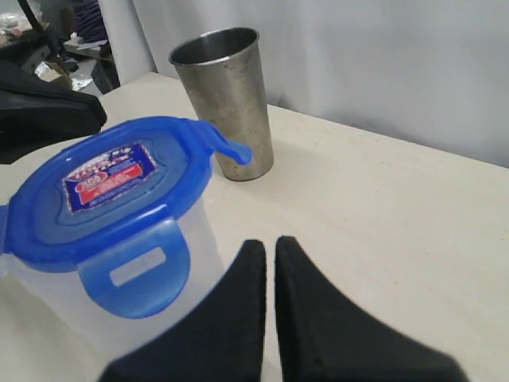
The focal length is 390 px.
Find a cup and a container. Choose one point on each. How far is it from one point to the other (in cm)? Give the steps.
Cup: at (218, 65), depth ~ 34.2 cm
Container: at (106, 236), depth ~ 13.6 cm
Difference in the image plane ~ 11.8 cm
Depth difference = 34.2 - 13.6 = 20.6 cm
Straight-line distance = sqrt(difference in the image plane**2 + depth difference**2) = sqrt(11.8**2 + 20.6**2) = 23.7 cm
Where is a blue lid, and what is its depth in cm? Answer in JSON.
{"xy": [135, 175], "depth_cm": 15.9}
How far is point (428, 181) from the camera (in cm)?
38.6
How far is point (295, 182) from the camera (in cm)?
42.5
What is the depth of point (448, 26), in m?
0.358
